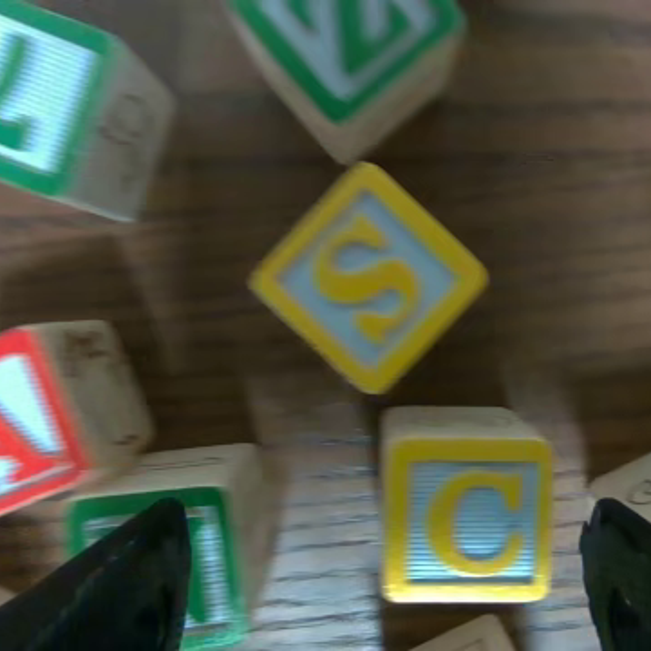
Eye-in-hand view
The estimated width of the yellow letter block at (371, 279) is 3.0 centimeters.
